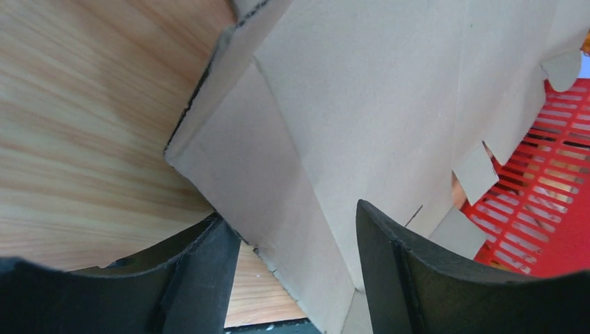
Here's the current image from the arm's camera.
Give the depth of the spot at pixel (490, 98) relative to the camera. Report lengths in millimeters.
340 mm
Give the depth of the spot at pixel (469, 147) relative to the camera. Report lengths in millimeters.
355 mm
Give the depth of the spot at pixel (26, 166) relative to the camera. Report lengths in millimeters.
88 mm
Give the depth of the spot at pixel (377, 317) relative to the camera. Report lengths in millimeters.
105 mm
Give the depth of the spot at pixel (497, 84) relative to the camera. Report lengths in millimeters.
333 mm
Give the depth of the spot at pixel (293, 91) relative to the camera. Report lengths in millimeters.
146 mm
